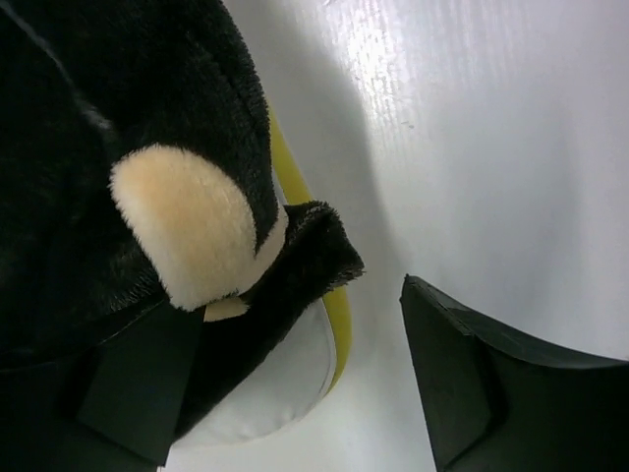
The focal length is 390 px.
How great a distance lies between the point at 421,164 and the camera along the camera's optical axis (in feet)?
0.655

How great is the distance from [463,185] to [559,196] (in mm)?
44

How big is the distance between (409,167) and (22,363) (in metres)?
0.178

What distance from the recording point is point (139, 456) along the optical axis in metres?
0.098

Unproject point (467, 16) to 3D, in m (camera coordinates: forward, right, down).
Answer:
(0.176, 0.071, -0.105)

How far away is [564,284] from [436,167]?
3.45 inches

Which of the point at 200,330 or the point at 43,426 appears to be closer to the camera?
the point at 43,426

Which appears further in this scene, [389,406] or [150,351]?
[389,406]

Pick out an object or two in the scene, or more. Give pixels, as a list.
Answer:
- pillowcase hem (305, 252)

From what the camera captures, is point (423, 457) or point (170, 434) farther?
point (423, 457)

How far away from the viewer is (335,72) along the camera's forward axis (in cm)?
20.0

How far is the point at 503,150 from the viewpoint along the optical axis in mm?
186

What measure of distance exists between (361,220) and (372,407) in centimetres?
12.3

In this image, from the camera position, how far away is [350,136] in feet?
0.678

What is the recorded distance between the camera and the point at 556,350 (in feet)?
0.253

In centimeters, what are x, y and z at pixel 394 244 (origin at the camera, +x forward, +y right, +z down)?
(21.6, 4.5, 0.0)

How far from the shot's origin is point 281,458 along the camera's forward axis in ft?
0.887

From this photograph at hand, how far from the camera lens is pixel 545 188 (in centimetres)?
18.5
